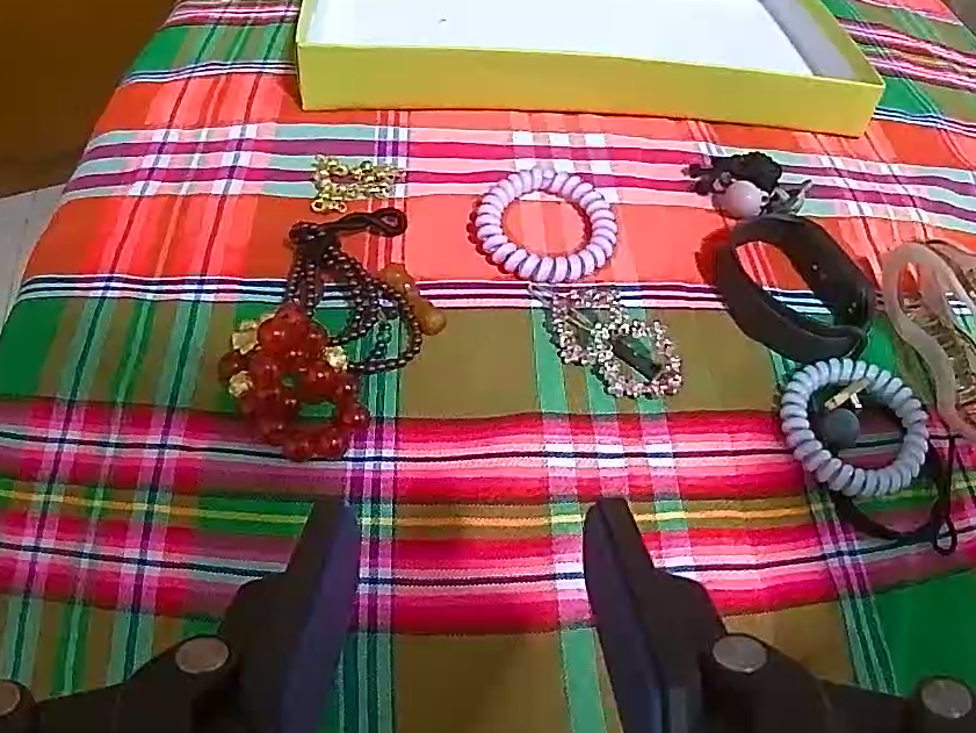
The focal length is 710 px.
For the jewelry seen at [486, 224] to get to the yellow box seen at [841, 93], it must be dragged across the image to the right.
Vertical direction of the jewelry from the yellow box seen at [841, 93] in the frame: down
